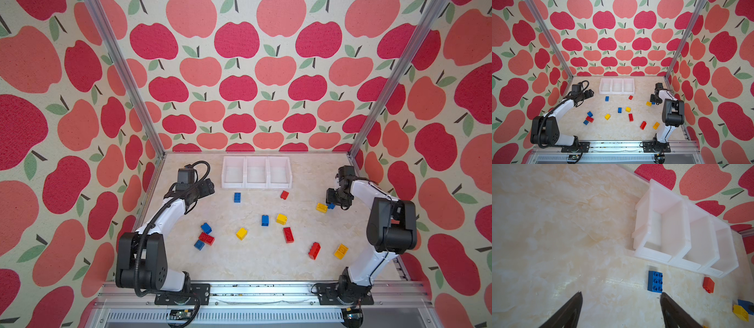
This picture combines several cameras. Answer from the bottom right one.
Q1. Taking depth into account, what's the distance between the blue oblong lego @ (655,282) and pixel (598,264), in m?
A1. 0.151 m

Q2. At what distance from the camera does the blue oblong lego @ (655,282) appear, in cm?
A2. 23.6 cm

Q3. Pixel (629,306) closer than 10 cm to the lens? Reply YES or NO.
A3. NO

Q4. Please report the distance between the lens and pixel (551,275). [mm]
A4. 177 mm

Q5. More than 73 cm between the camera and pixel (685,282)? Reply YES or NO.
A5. NO

